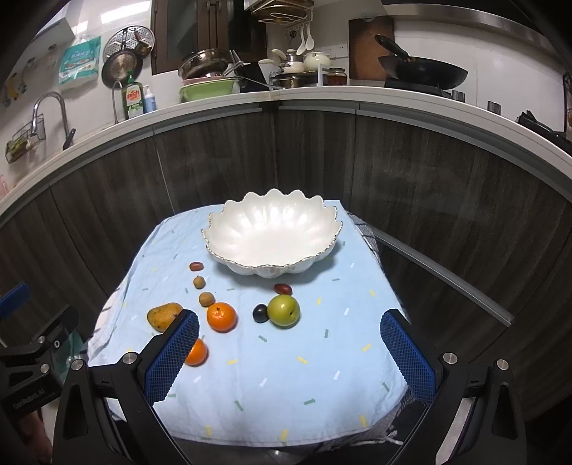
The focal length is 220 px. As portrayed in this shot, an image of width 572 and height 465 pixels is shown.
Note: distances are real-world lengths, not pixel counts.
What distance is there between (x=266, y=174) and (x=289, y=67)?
760mm

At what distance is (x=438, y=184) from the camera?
387mm

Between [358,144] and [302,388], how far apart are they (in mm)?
555

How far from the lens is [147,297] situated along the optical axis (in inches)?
14.47

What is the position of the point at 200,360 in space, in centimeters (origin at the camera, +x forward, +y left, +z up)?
(26.2, 12.4, -15.9)

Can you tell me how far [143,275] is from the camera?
1.356 ft

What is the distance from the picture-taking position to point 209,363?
0.271 m

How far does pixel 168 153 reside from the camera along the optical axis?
0.579 m

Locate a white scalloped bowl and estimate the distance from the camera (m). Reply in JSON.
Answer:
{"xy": [272, 236], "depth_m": 0.505}

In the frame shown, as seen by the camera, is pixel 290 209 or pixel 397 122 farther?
pixel 290 209

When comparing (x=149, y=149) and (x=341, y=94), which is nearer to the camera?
(x=341, y=94)

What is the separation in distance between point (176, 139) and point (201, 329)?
1.894 feet

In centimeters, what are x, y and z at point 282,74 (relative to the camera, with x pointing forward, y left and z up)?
(100.1, 3.7, 100.8)

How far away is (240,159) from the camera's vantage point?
2.478ft

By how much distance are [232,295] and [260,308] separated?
0.077 meters

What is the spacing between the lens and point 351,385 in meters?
0.236

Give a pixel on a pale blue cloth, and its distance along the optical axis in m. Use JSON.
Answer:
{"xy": [286, 376], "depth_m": 0.257}

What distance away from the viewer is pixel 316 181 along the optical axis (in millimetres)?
716

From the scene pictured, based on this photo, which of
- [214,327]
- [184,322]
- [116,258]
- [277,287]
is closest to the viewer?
[184,322]
